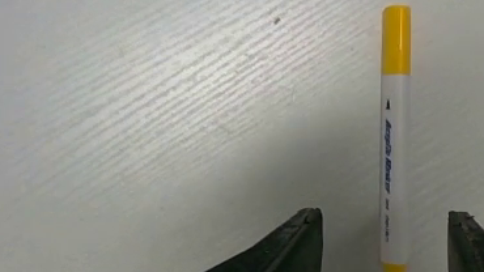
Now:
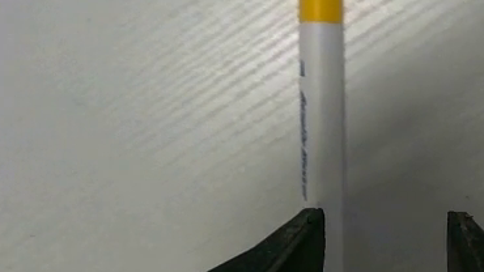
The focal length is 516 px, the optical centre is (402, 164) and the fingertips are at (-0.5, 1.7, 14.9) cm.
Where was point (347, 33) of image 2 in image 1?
[413, 82]
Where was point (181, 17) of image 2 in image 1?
[301, 70]
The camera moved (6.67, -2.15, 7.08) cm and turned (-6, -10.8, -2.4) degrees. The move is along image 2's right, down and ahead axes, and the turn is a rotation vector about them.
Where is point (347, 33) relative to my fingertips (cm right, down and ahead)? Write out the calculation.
In image 1: (413, 82)
Lens distortion: small
With the camera's turn undone = (413, 82) rotated by (6, 10.8, 2.4) degrees = (518, 25)
Shift in x = 518 - 347 = 171 px
Pixels from centre = 518 - 402 = 116 px
Depth = (focal length * move right - pixels from centre * move ahead) / shift = (516 * 6.67 - 116 * 7.08) / 171 = (3441.72 - 821.28) / 171 = 2620.44 / 171 = 15.3 cm
Right of the camera = (x - centre x) * depth / focal length = (347 - 402) * 15.3 / 516 = -1.6 cm
Down from the camera = (y - centre y) * depth / focal length = (33 - 164) * 15.3 / 516 = -3.9 cm
Offset = (right, down, depth) - fingertips = (-1.6, -3.9, 15.3) - (-0.5, 1.7, 14.9) = (-1.1, -5.6, 0.4) cm
Between the fingers? no
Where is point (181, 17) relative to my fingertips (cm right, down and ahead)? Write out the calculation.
In image 1: (301, 70)
Lens distortion: small
With the camera's turn undone = (301, 70) rotated by (6, 10.8, 2.4) degrees = (403, 13)
Shift in x = 403 - 181 = 222 px
Pixels from centre = 403 - 402 = 1 px
Depth = (focal length * move right - pixels from centre * move ahead) / shift = (516 * 6.67 - 1 * 7.08) / 222 = (3441.72 - 7.08) / 222 = 3434.64 / 222 = 15.5 cm
Right of the camera = (x - centre x) * depth / focal length = (181 - 402) * 15.5 / 516 = -6.6 cm
Down from the camera = (y - centre y) * depth / focal length = (17 - 164) * 15.5 / 516 = -4.4 cm
Offset = (right, down, depth) - fingertips = (-6.6, -4.4, 15.5) - (-0.5, 1.7, 14.9) = (-6.1, -6.1, 0.6) cm
Between the fingers? no
